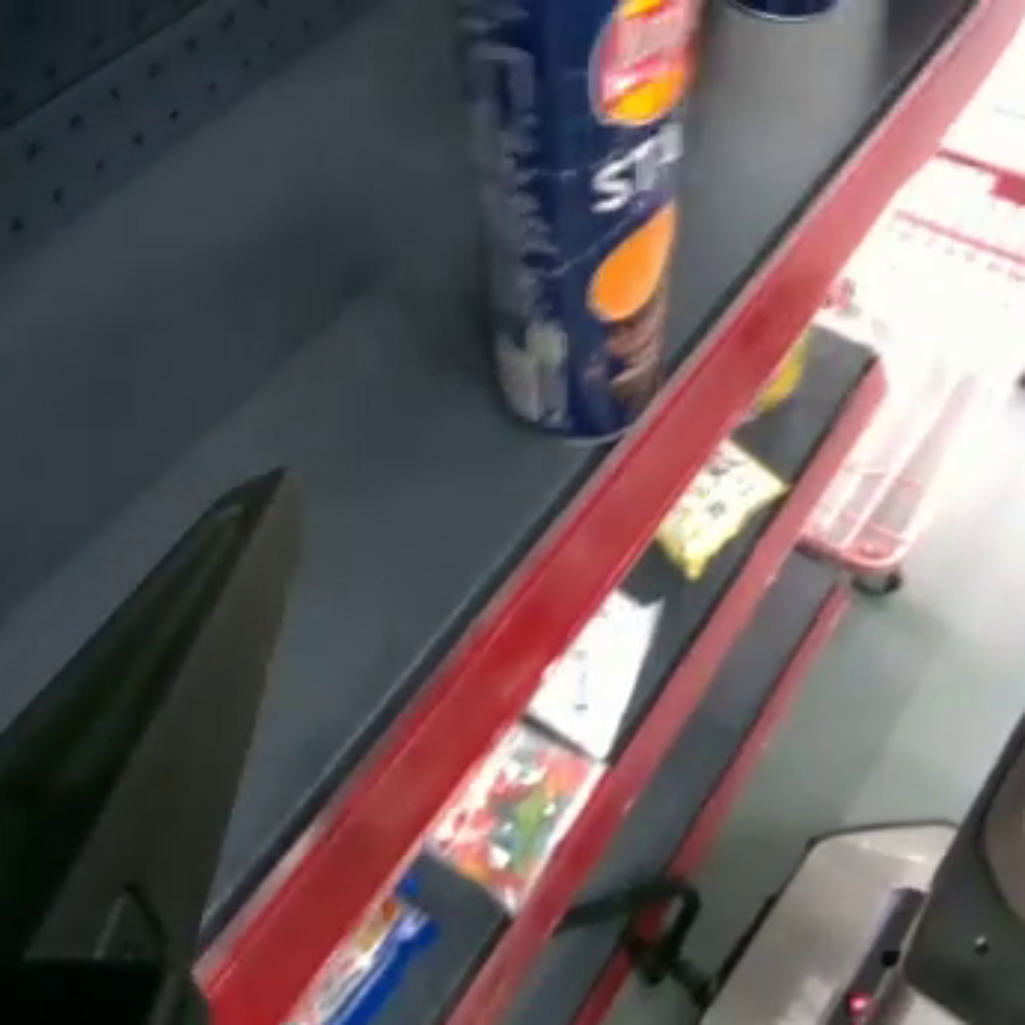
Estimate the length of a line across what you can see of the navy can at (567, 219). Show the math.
Real span ≈ 6.2 cm
Edges: (485, 219), (675, 219)
Span in the image = 675 − 485 = 190 px
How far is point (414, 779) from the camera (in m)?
0.334
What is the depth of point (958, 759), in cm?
132.1
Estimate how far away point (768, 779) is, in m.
1.285
